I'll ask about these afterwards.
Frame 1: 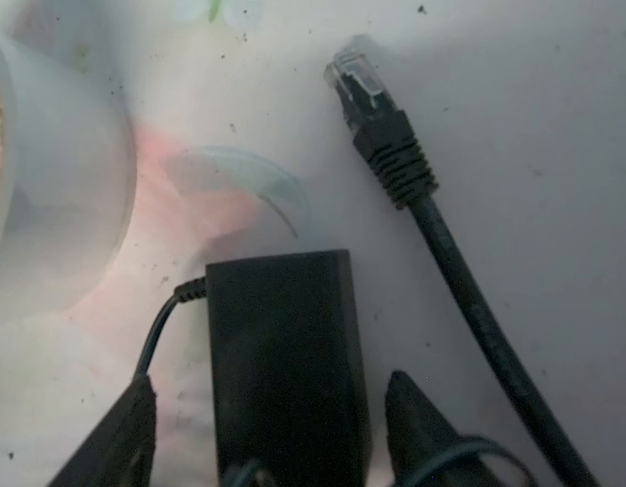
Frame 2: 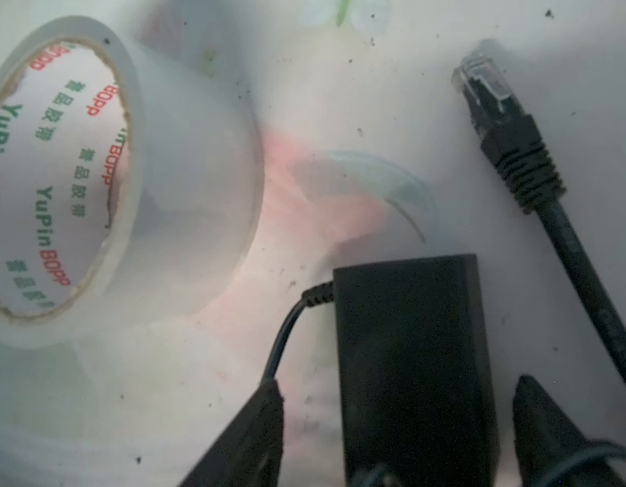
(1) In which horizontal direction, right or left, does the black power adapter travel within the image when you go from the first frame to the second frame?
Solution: Right.
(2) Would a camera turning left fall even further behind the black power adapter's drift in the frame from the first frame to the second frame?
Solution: Yes.
